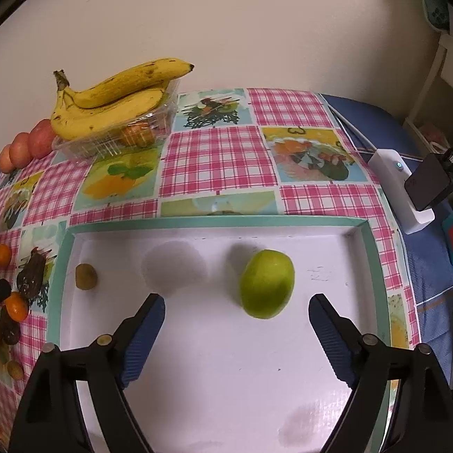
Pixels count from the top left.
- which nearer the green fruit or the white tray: the green fruit
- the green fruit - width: 38 mm
